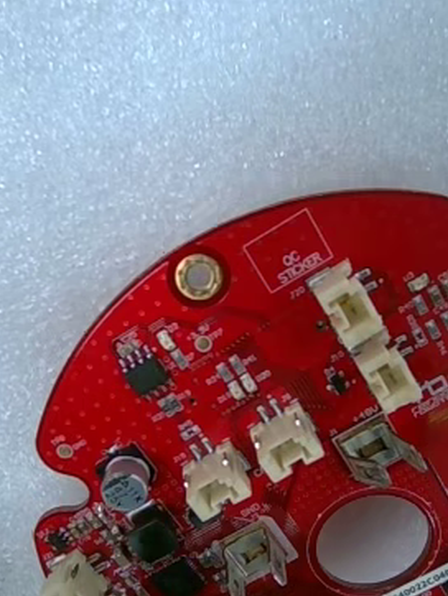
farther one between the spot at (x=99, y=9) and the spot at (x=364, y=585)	the spot at (x=364, y=585)
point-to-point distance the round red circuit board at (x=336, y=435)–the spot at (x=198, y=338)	28 millimetres
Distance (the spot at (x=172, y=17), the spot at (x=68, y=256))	35 millimetres
